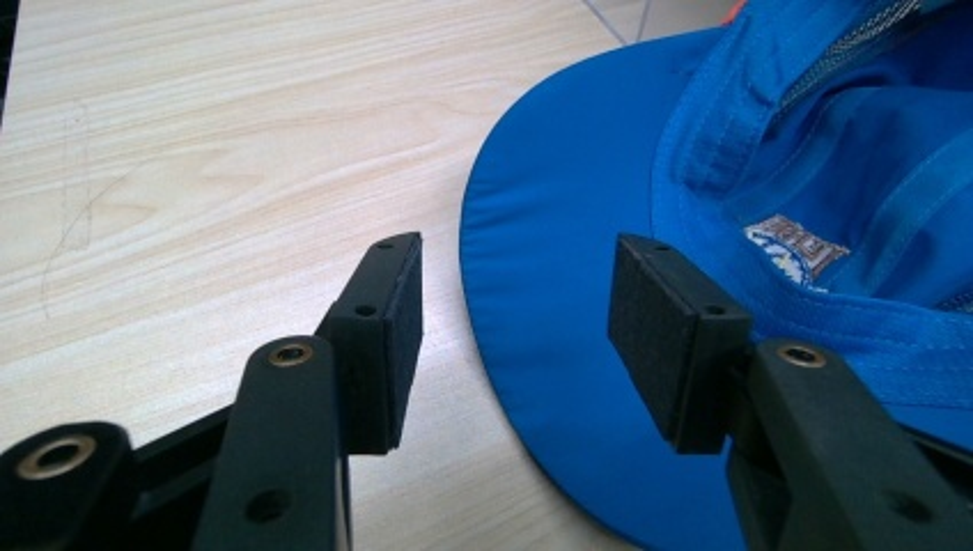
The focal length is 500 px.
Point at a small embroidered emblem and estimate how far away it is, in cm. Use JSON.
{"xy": [799, 251], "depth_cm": 16.9}
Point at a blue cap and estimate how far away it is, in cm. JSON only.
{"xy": [779, 203], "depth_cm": 18.3}
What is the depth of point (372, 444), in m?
0.082
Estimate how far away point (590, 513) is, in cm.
13.3
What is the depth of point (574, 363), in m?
0.153
